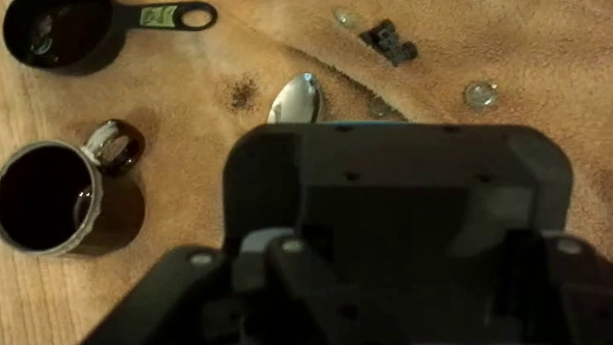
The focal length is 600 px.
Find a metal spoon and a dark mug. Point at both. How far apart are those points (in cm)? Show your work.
Metal spoon: pixel (298, 101), depth ≈ 43.0 cm
Dark mug: pixel (66, 203), depth ≈ 43.0 cm
Gap in the image plane ≈ 18.2 cm
Depth gap = 43.0 - 43.0 = 0.0 cm
Total distance = √(gap in the image plane² + depth gap²) = √(18.2² + 0.0²) = 18.2 cm
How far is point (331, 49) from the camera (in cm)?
42.4
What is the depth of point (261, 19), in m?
0.446
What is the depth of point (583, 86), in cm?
40.4
